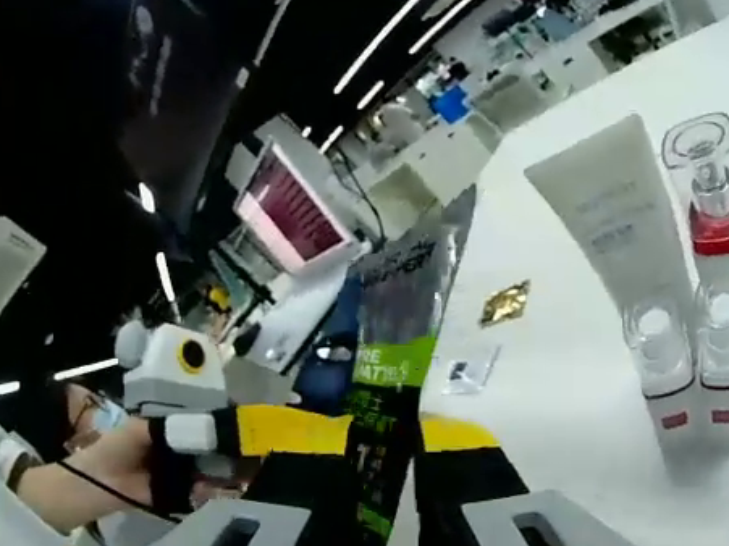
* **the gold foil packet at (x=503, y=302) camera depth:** 16.0in
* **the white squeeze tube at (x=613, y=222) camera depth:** 4.8in
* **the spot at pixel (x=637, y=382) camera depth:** 7.2in
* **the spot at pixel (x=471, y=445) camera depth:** 3.3in
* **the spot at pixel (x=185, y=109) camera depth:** 19.0in
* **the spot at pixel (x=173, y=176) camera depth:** 26.7in
